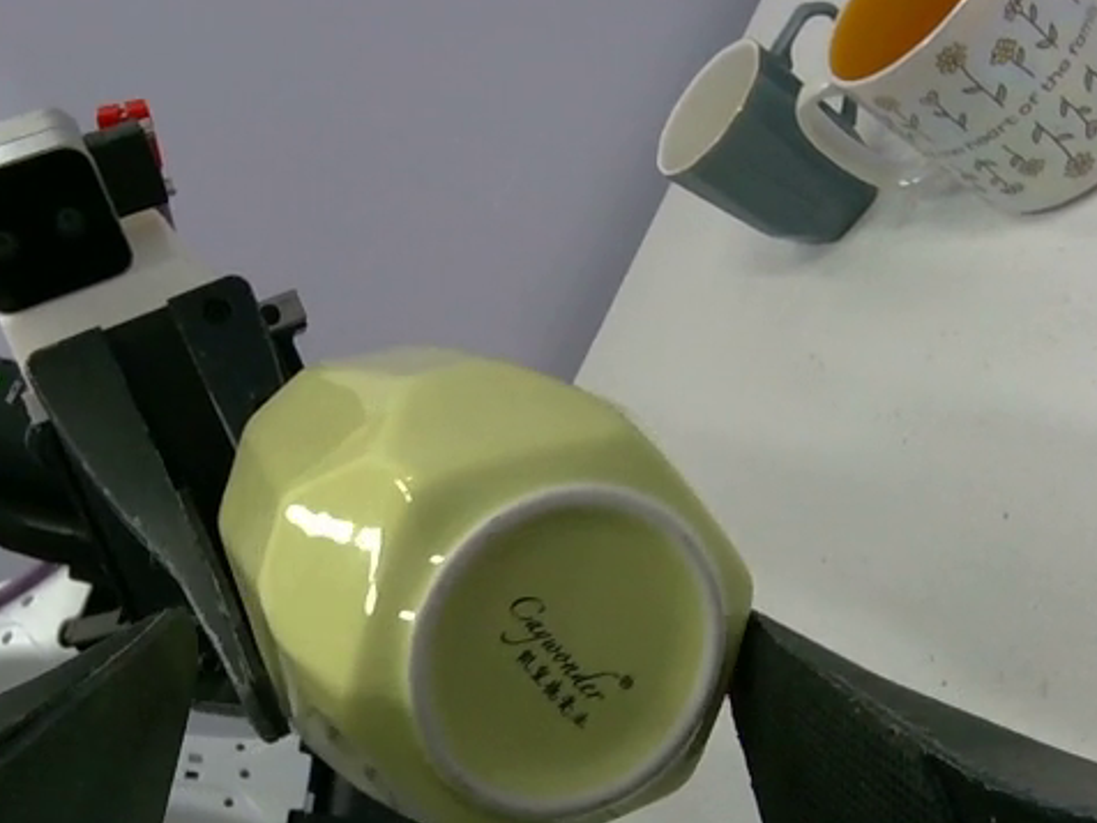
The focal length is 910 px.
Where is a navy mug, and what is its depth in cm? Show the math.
Location: (734, 146)
Edges: (737, 42), (779, 236)
Apparent span = sqrt((779 - 737)^2 + (236 - 42)^2) = 198 px
Real span: about 11.2 cm
Depth = focal length * real span / apparent span = 910 * 11.2 / 198 = 51.5 cm
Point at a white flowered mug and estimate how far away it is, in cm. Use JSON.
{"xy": [980, 42], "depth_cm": 35.2}
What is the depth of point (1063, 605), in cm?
34.2
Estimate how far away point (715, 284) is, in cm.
65.5
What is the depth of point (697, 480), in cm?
58.3
